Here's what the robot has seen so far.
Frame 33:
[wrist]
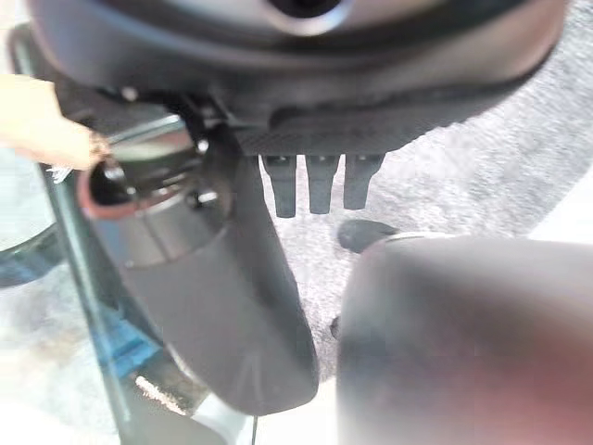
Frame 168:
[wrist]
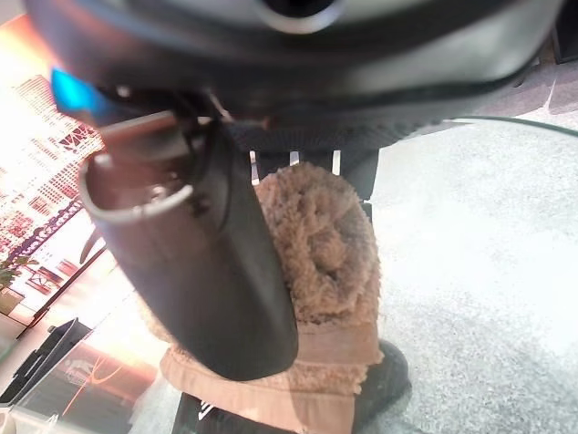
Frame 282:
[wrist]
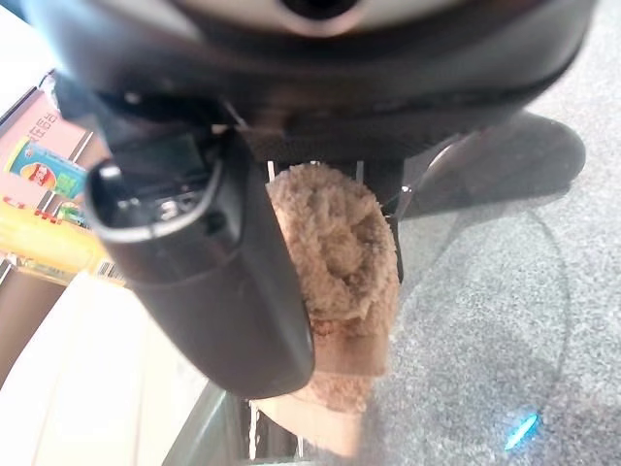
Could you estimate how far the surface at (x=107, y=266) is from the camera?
About 0.429 meters.
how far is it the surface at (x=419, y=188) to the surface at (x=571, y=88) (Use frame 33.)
About 0.329 meters.
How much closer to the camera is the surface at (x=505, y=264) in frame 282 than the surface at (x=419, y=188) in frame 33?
0.165 meters.
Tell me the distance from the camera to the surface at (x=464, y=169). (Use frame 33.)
About 0.575 meters.
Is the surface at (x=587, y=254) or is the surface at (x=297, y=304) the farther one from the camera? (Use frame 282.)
The surface at (x=587, y=254).
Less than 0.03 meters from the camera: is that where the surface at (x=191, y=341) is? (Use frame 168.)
Nope.
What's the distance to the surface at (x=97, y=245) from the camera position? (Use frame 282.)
About 0.429 meters.
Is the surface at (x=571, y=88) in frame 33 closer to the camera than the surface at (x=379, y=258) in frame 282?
Nope.
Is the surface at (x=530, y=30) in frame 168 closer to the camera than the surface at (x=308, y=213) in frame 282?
Yep.
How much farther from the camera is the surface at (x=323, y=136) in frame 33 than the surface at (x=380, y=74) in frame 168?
0.023 meters.
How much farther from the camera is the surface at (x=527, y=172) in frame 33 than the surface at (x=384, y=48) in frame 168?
0.513 meters.
